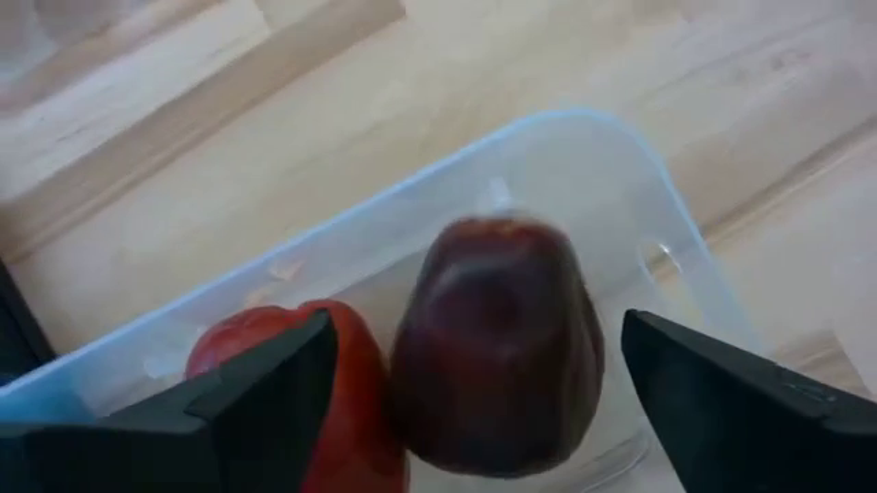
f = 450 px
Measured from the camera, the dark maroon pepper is 4.1 inches away.
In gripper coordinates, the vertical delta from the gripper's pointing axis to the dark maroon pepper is 0.1 inches down.
